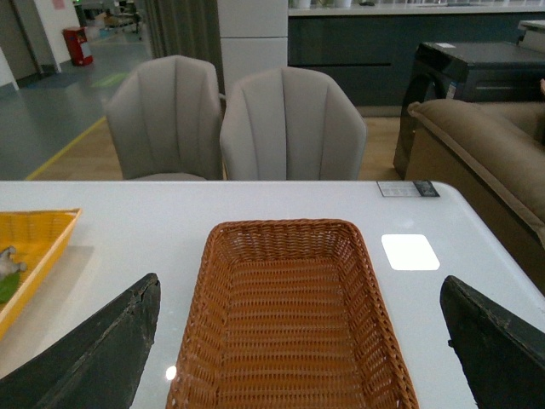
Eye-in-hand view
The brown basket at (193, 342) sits 38.9 cm from the camera.
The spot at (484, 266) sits 60.6 cm from the camera.
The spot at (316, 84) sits 101.5 cm from the camera.
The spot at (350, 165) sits 102.8 cm from the camera.
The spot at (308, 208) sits 74.2 cm from the camera.
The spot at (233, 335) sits 45.6 cm from the camera.
